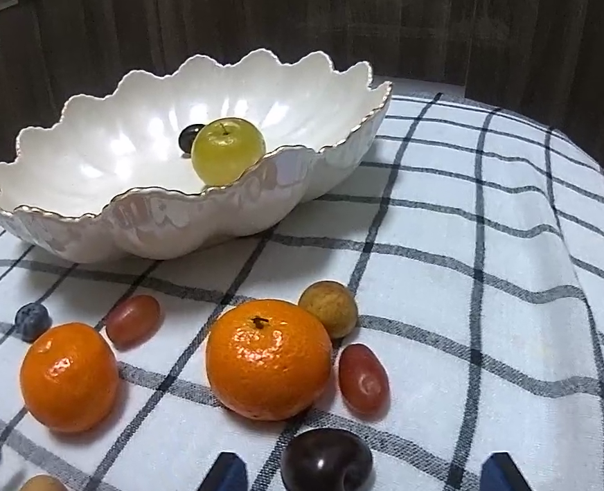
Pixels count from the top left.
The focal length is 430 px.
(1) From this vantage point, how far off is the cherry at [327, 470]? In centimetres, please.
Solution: I'd say 11.1 centimetres.
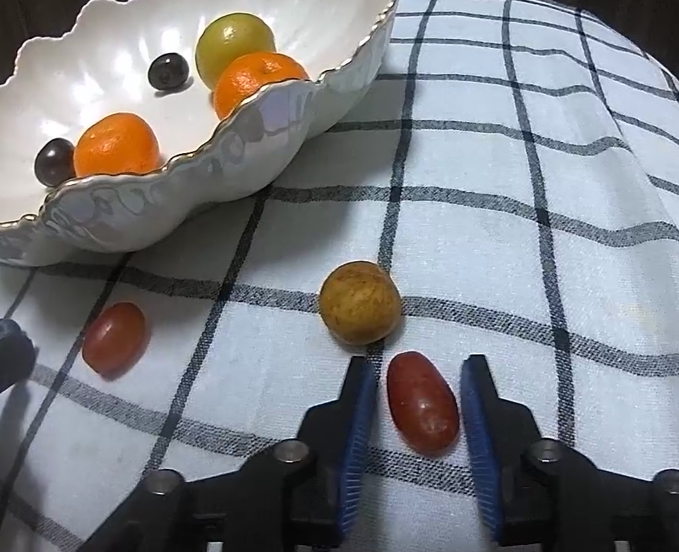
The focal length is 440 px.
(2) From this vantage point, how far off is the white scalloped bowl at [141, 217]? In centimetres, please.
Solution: I'd say 13.1 centimetres.
